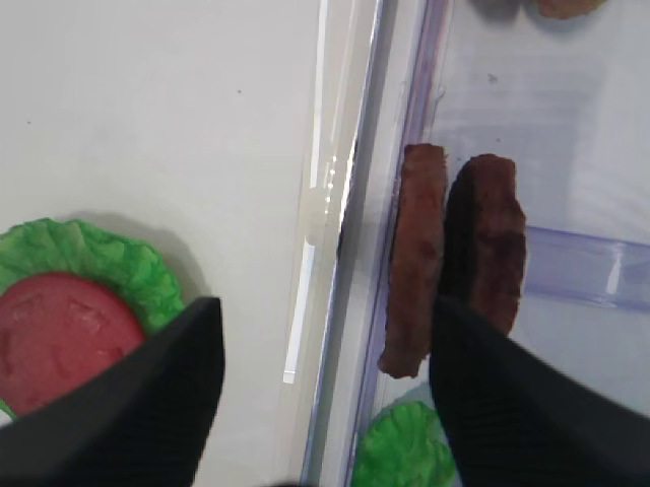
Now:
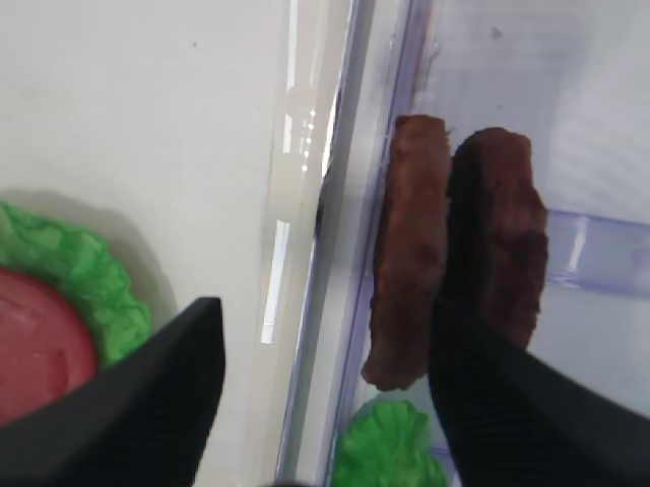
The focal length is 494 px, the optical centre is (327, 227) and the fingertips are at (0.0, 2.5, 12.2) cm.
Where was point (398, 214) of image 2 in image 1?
[404, 218]
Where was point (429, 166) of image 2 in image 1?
[429, 181]
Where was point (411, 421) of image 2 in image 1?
[424, 419]
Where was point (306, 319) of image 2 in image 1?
[329, 328]
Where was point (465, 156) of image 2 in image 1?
[463, 178]
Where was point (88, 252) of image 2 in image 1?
[147, 263]
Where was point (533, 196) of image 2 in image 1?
[514, 205]
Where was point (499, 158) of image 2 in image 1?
[487, 176]
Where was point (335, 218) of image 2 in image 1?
[355, 237]
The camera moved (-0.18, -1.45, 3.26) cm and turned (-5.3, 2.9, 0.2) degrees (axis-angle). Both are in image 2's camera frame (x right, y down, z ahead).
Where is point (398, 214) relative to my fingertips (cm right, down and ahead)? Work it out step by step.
In image 1: (404, 218)
Lens distortion: small
Without the rotation = (404, 218) rotated by (5.3, -2.9, -0.2) degrees = (379, 172)
Disparity in y = 172 - 214 = -42 px
Pixels from centre = 172 - 227 = -55 px
Depth = (focal length * move down - pixels from centre * move ahead) / disparity = (494 * (-1.45) - (-55) * 3.26) / (-42) = (-716.3 - (-179.3)) / (-42) = -537 / (-42) = 12.8 cm
Right of the camera = (x - centre x) * depth / focal length = (398 - 327) * 12.8 / 494 = 1.8 cm
Down from the camera = (y - centre y) * depth / focal length = (214 - 227) * 12.8 / 494 = -0.3 cm
Offset = (right, down, depth) - fingertips = (1.8, -0.3, 12.8) - (0.0, 2.5, 12.2) = (1.8, -2.8, 0.6) cm
Between the fingers? no
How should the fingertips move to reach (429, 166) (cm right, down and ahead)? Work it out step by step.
In image 1: (429, 181)
Lens distortion: small
Without the rotation = (429, 181) rotated by (5.3, -2.9, -0.2) degrees = (404, 135)
Disparity in y = 135 - 166 = -31 px
Pixels from centre = 135 - 227 = -92 px
Depth = (focal length * move down - pixels from centre * move ahead) / disparity = (494 * (-1.45) - (-92) * 3.26) / (-31) = (-716.3 - (-299.92)) / (-31) = -416.38 / (-31) = 13.4 cm
Right of the camera = (x - centre x) * depth / focal length = (429 - 327) * 13.4 / 494 = 2.8 cm
Down from the camera = (y - centre y) * depth / focal length = (166 - 227) * 13.4 / 494 = -1.7 cm
Offset = (right, down, depth) - fingertips = (2.8, -1.7, 13.4) - (0.0, 2.5, 12.2) = (2.8, -4.2, 1.2) cm
Between the fingers? no
